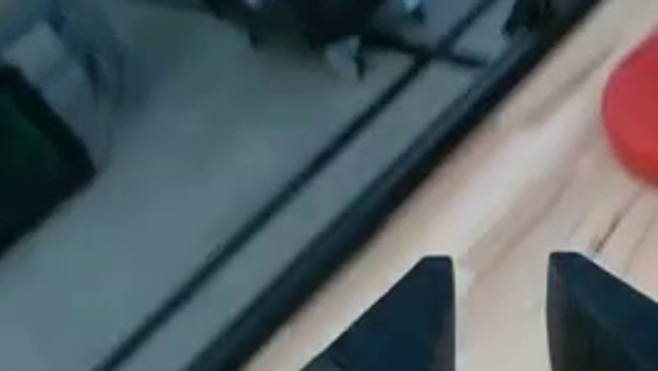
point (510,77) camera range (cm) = 57
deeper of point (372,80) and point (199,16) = point (199,16)
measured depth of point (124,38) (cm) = 366
